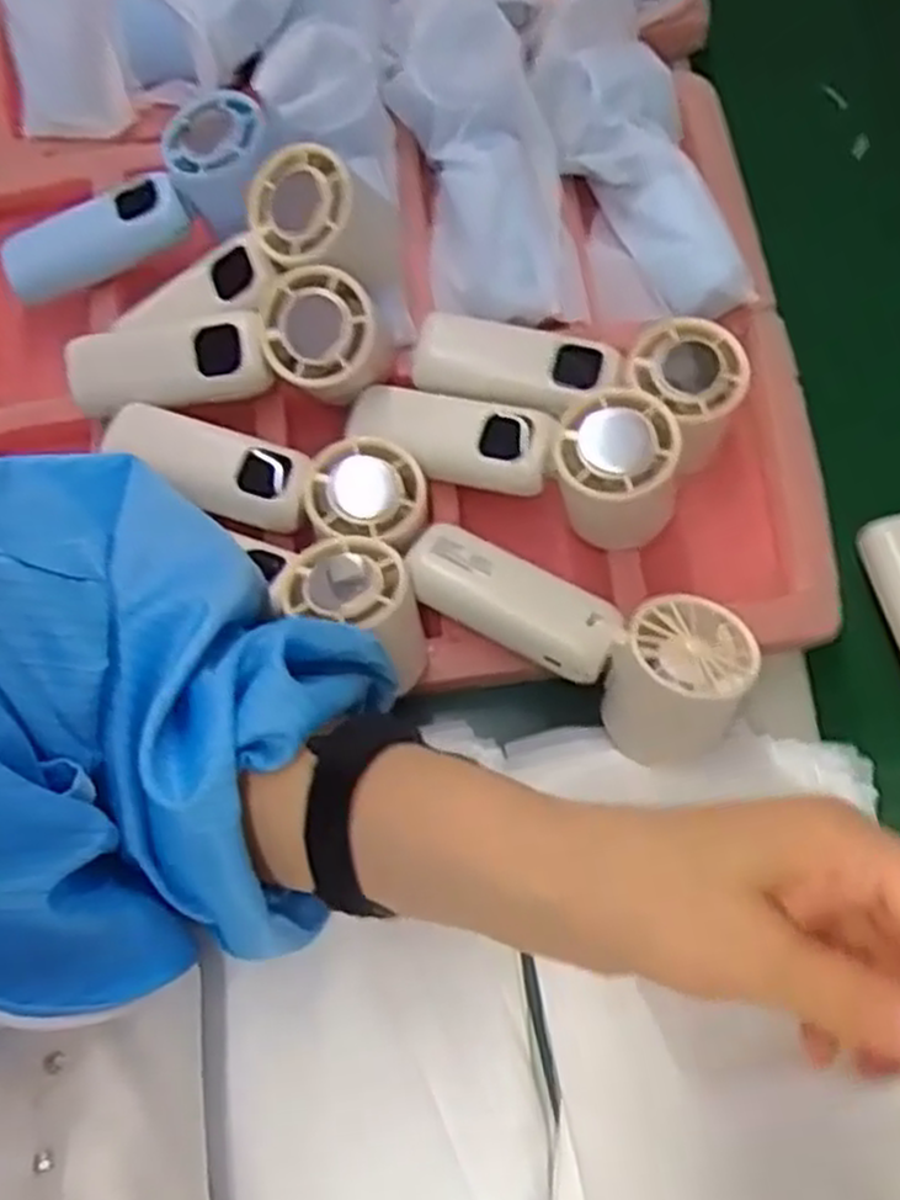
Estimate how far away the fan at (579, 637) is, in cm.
42.0
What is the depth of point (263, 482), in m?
0.43
